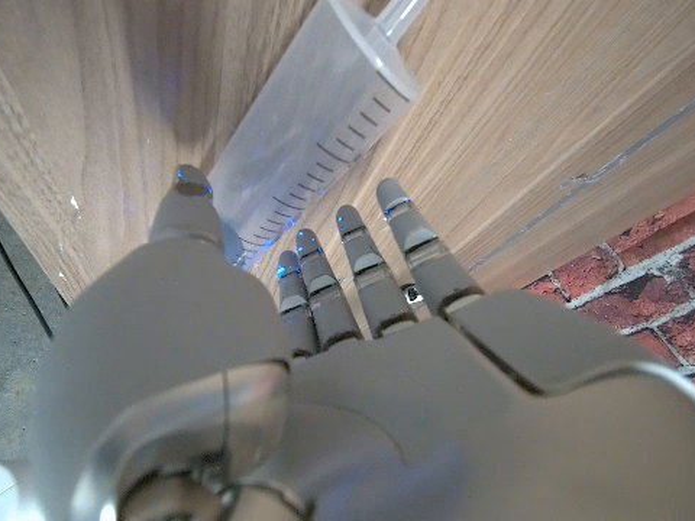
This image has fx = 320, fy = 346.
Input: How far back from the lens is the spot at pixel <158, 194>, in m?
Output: About 0.168 metres
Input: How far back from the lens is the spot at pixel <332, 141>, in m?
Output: About 0.123 metres
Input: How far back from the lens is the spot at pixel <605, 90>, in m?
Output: About 0.241 metres
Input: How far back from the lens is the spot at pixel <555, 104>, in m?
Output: About 0.235 metres
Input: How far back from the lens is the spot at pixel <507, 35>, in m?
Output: About 0.174 metres
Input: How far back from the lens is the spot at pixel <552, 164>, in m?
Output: About 0.304 metres
